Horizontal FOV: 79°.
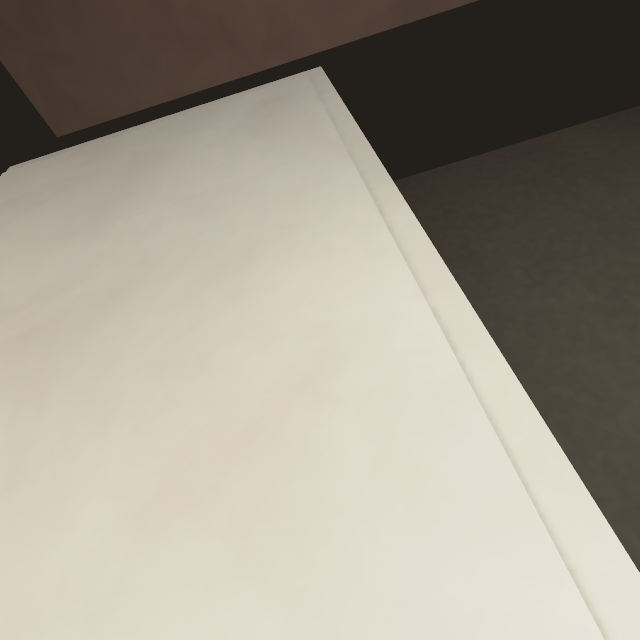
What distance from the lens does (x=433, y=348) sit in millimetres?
458

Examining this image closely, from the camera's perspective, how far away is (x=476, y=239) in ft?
5.73

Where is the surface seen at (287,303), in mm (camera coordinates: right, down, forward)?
(-47, -24, 558)

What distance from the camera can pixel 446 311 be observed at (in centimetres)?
49.4

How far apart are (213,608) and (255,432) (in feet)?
0.53

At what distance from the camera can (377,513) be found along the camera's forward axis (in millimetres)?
360

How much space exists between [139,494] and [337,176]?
0.61 meters

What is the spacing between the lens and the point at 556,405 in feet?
3.98

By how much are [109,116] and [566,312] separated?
4482mm

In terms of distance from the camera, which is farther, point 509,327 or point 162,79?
point 162,79

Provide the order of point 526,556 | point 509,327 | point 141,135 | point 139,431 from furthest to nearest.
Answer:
1. point 509,327
2. point 141,135
3. point 139,431
4. point 526,556

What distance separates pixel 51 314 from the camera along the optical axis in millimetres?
666

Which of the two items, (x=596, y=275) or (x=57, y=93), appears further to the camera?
(x=57, y=93)

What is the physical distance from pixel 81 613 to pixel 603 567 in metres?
0.46

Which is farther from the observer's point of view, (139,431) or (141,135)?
(141,135)

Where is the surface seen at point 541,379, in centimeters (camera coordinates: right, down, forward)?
(73.1, 19.6, 127.5)

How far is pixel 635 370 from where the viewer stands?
1.23 metres

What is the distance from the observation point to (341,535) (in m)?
0.35

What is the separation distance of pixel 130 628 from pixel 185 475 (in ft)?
0.44

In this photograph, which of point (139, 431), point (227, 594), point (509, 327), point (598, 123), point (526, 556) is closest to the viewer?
point (526, 556)

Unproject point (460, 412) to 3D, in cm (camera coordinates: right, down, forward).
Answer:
(14.6, 9.6, 40.2)

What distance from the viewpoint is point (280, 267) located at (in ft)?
2.01

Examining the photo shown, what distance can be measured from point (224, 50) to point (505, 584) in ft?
14.96
